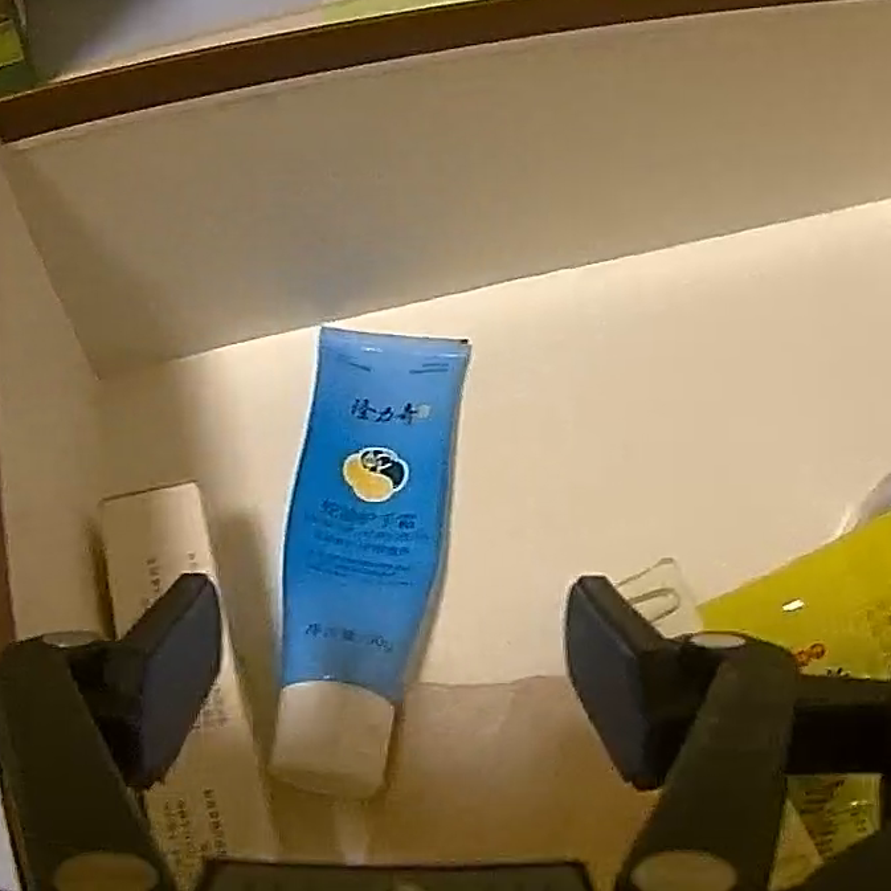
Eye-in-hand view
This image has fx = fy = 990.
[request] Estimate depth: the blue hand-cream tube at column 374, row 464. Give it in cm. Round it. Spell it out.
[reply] twenty-eight centimetres
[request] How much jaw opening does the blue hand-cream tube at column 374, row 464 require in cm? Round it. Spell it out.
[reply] four centimetres
